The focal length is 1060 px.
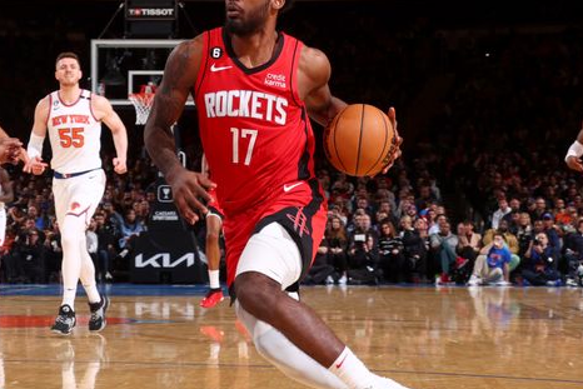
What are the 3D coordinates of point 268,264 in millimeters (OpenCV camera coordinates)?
(-95, 287, 4364)

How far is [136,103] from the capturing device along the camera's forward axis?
16895 mm

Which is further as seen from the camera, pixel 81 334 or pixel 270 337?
pixel 81 334

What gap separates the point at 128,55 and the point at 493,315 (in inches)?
337

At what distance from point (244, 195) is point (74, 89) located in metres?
5.17

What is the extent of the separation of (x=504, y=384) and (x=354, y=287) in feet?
36.2

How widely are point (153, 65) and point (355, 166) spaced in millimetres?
12922

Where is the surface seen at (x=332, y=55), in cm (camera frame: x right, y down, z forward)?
(119, -408, 3126)

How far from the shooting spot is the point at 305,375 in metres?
4.35

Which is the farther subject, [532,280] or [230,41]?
[532,280]

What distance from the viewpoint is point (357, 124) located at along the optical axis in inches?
188

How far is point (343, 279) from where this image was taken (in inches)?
730

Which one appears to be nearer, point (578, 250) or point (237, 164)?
point (237, 164)

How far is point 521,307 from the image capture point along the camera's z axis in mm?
12765

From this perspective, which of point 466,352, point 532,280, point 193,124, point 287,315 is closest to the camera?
point 287,315

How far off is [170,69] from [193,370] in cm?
265

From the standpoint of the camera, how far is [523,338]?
29.5ft

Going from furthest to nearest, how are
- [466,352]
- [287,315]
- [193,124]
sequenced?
[193,124] → [466,352] → [287,315]

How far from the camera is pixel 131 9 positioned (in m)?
16.9

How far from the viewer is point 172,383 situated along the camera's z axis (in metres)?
6.16

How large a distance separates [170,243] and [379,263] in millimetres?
3683

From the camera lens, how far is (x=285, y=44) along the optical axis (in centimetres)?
476

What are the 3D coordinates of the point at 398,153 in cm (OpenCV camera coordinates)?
(49, -19, 487)
